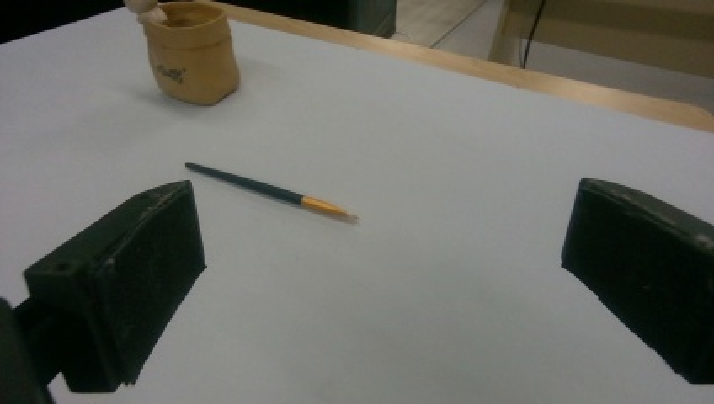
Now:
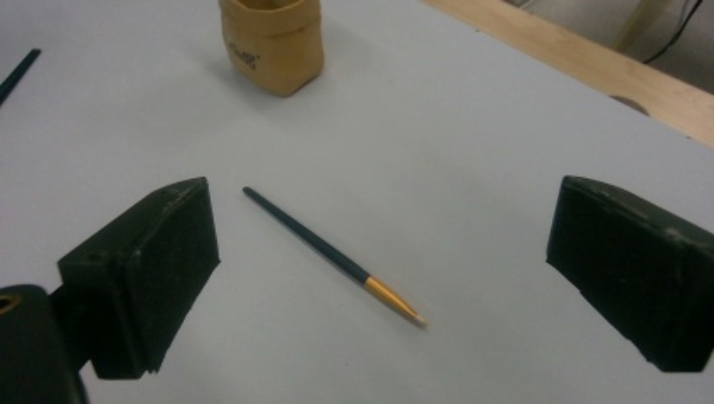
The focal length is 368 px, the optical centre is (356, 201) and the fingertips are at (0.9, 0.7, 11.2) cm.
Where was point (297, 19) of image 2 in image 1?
[213, 35]
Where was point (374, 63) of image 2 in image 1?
[282, 77]
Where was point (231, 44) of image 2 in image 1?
[158, 66]
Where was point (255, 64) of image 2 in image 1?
[181, 78]
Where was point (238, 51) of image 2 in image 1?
[165, 70]
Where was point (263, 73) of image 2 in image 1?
[189, 84]
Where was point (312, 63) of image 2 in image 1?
[230, 74]
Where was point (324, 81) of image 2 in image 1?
[242, 94]
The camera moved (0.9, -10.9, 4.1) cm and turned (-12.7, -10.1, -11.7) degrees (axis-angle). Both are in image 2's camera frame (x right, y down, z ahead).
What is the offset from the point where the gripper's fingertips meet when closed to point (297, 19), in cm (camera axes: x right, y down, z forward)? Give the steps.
Match in image 1: (213, 35)
Lens distortion: small
Corrected for the turn = (213, 35) rotated by (12.7, 10.1, 11.7) degrees = (317, -87)
Disparity in y = -87 - 19 = -106 px
Pixels from centre = -87 - 201 = -288 px
Depth = (focal length * move down - pixels from centre * move ahead) / disparity = (368 * (-10.9) - (-288) * 4.1) / (-106) = (-4011.2 - (-1180.8)) / (-106) = -2830.4 / (-106) = 26.7 cm
Right of the camera: about -4.3 cm
Down from the camera: about -13.4 cm
Offset = (right, down, depth) - fingertips = (-4.3, -13.4, 26.7) - (0.9, 0.7, 11.2) = (-5.2, -14.1, 15.5) cm
Between the fingers? no
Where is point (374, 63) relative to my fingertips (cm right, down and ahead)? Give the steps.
Match in image 1: (282, 77)
Lens distortion: small
Corrected for the turn = (282, 77) rotated by (12.7, 10.1, 11.7) degrees = (381, -27)
Disparity in y = -27 - 63 = -90 px
Pixels from centre = -27 - 201 = -228 px
Depth = (focal length * move down - pixels from centre * move ahead) / disparity = (368 * (-10.9) - (-228) * 4.1) / (-90) = (-4011.2 - (-934.8)) / (-90) = -3076.4 / (-90) = 34.2 cm
Right of the camera: about 1.7 cm
Down from the camera: about -13.0 cm
Offset = (right, down, depth) - fingertips = (1.7, -13.0, 34.2) - (0.9, 0.7, 11.2) = (0.8, -13.7, 23.0) cm
Between the fingers? no
